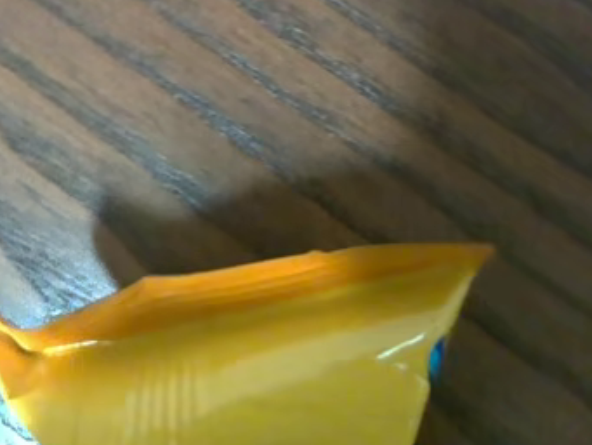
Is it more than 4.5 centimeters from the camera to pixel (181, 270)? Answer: yes
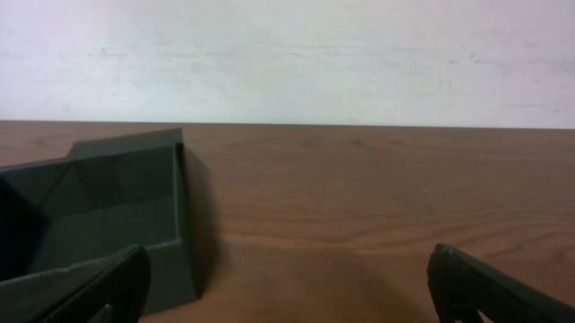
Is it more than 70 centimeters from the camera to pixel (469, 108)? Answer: no
